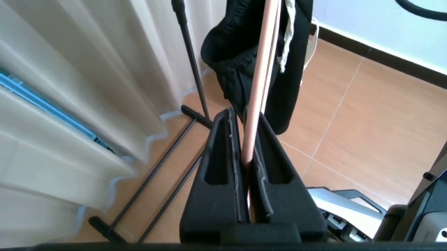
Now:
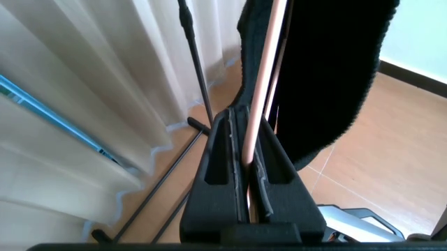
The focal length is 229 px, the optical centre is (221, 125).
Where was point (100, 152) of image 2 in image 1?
[95, 140]
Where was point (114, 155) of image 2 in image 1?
[110, 144]
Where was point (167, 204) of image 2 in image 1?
[163, 191]
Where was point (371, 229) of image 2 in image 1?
[359, 209]
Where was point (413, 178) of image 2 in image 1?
[399, 161]
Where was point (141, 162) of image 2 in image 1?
[136, 150]
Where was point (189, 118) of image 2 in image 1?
[183, 106]
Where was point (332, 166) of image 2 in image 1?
[323, 151]
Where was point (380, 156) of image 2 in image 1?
[369, 141]
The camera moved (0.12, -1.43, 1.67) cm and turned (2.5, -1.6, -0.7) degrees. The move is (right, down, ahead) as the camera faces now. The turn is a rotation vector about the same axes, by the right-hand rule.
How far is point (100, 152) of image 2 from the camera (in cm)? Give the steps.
Match in image 1: (95, 140)
Lens distortion: small
Without the rotation = (95, 140) rotated by (-2.5, 1.6, 0.7) degrees = (103, 148)
Parallax in y = 148 - 152 = -4 px, too small to triangulate
Depth by eye ≈ 92.3 cm
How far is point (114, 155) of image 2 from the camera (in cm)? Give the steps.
Match in image 1: (110, 144)
Lens distortion: small
Without the rotation = (110, 144) rotated by (-2.5, 1.6, 0.7) degrees = (117, 152)
Parallax in x = 117 - 114 = 3 px, too small to triangulate
Depth by eye ≈ 100.3 cm
